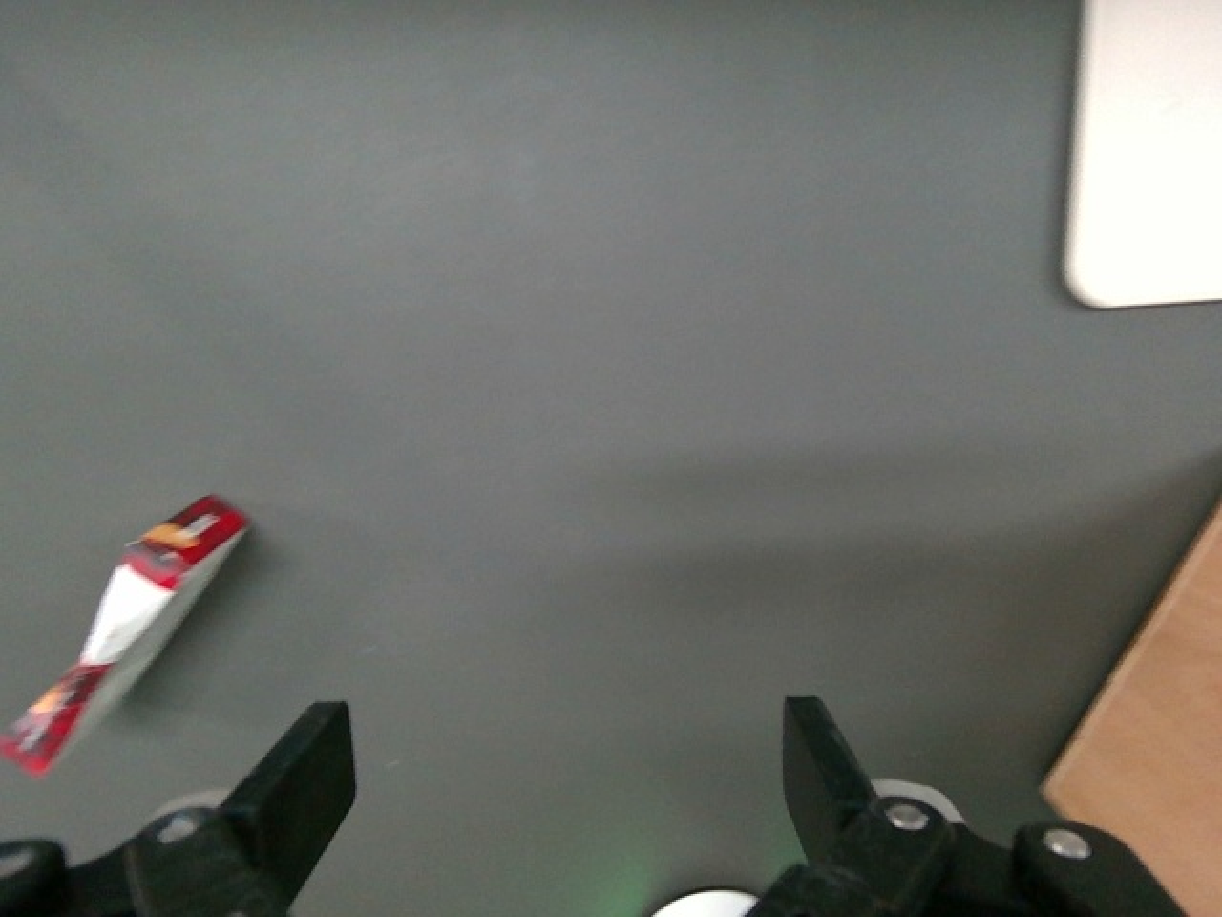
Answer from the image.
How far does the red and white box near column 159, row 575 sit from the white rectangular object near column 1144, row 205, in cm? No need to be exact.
~74 cm
